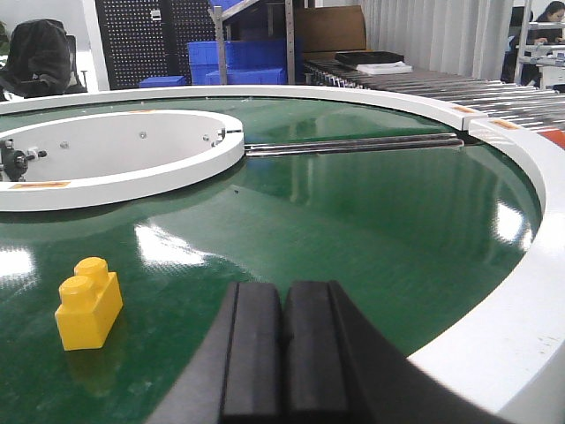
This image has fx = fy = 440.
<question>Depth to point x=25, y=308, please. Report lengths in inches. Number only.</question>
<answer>16.8</answer>
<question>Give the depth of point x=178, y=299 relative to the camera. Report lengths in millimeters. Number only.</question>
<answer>429</answer>
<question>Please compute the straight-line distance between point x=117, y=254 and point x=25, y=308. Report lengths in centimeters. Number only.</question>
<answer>11.7</answer>
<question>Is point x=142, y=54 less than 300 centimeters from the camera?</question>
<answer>Nope.</answer>
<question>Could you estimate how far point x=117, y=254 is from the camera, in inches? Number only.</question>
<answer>20.6</answer>
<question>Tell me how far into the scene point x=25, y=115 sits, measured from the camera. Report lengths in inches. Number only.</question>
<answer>59.0</answer>
